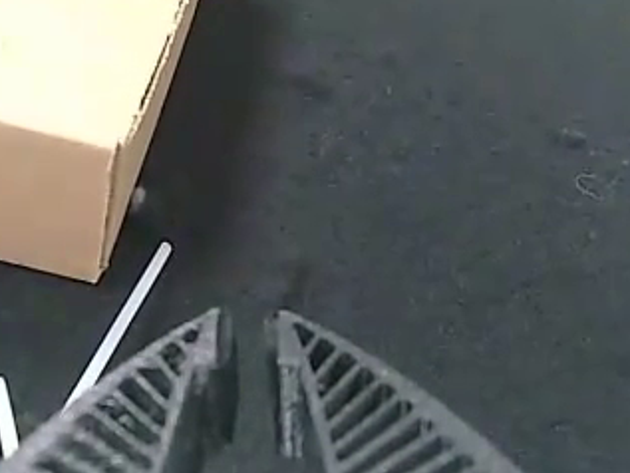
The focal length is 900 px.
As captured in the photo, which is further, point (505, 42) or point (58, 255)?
point (505, 42)

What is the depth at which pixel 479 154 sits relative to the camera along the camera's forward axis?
0.279 metres

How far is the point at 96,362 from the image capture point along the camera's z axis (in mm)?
210

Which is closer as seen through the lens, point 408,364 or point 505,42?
point 408,364

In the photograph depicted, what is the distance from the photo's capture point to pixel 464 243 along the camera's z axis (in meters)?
0.257

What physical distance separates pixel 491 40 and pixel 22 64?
158mm

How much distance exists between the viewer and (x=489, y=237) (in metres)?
0.260

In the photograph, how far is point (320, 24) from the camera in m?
0.296

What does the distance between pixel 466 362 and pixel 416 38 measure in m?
0.121

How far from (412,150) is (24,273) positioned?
11.9 centimetres

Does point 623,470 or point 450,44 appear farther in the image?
point 450,44

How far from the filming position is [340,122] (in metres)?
0.273

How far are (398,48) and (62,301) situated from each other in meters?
0.144

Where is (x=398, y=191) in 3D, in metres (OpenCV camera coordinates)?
(0.024, -0.013, 0.262)

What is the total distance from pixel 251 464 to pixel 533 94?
0.536 feet

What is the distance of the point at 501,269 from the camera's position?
0.837 feet

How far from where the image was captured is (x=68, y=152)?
185mm

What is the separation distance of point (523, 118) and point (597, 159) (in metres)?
0.027

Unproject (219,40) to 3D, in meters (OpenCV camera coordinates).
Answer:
(-0.030, -0.062, 0.281)

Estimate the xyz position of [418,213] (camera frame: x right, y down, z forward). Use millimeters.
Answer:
(30, -7, 260)

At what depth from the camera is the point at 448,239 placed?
257 mm
